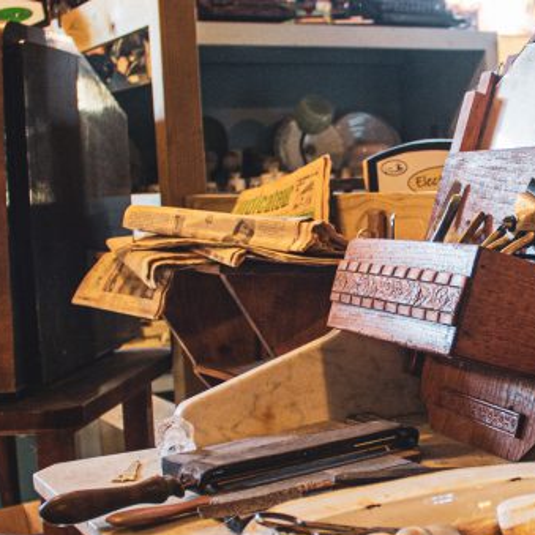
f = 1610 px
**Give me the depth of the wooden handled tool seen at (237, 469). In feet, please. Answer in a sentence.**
It's roughly 5.4 feet from the lens.

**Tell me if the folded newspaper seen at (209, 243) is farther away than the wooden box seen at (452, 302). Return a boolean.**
True

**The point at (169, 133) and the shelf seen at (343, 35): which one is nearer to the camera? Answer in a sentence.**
That would be the point at (169, 133).

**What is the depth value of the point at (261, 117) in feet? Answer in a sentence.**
That's 14.4 feet.

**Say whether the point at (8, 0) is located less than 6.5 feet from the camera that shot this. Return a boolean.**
False

